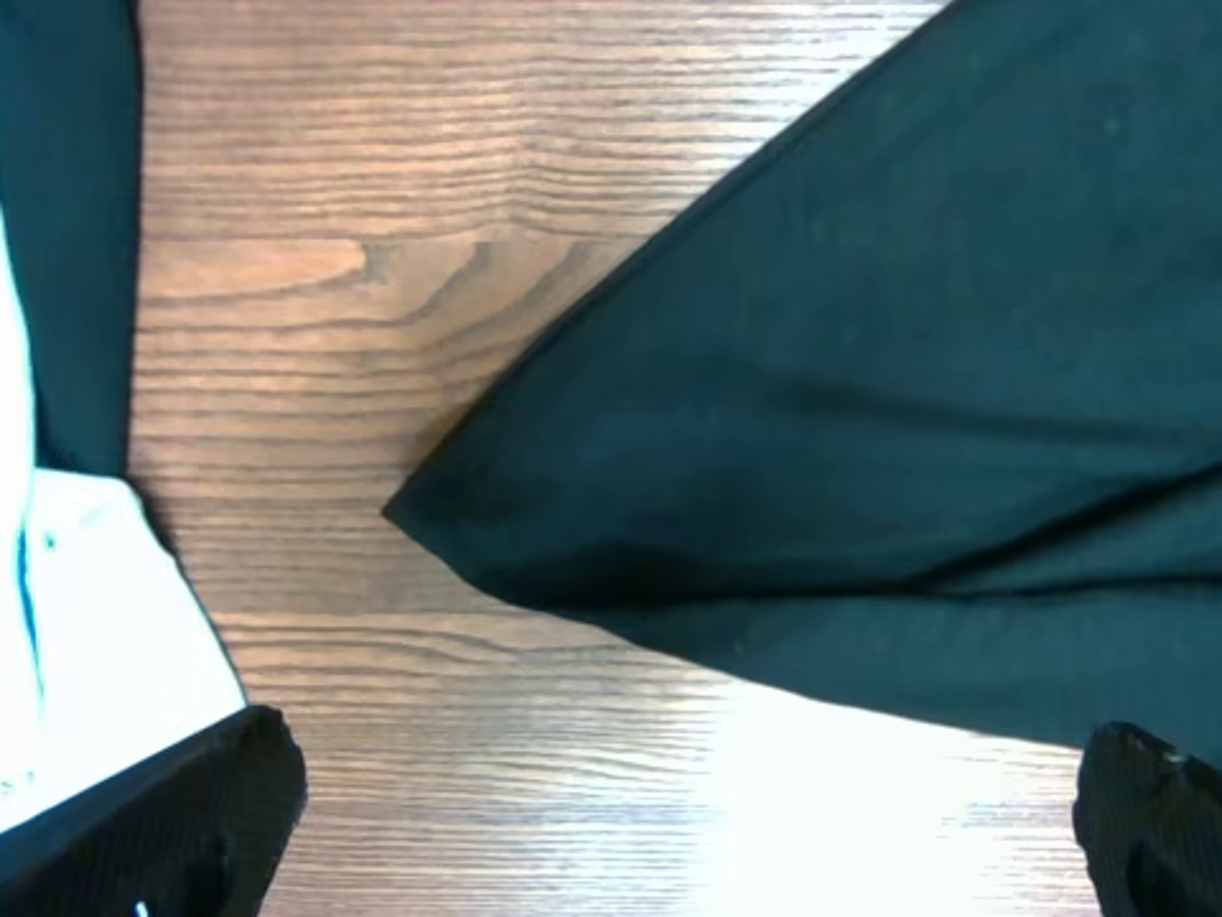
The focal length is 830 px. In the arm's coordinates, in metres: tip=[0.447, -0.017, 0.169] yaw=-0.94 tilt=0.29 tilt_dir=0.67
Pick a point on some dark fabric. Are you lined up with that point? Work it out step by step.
Dark fabric: at (62, 42)
Going straight down, the gripper lands at: (692, 474)
Gap right in the picture ≈ -0.178 m
Gap up in the picture ≈ 0.124 m
Picture right, in the arm's axes = (cos(yaw), sin(yaw)) = (cos(-0.94), sin(-0.94)) = (0.590, -0.808)
Picture up, in the arm's axes = (-sin(yaw), cos(yaw)) = (0.808, 0.590)
Move = gap right × picture right + gap up × picture up = -0.178 × (0.590, -0.808) + 0.124 × (0.808, 0.590) = (-0.005, 0.217) m
Target = tip + move = (0.447, -0.017) + (-0.005, 0.217) = (0.442, 0.200) m
Length of the move = √((-0.005)² + 0.217²) = 0.217 m
Lined up (within 0.02 m)? 0.217 ≥ 0.02, so no
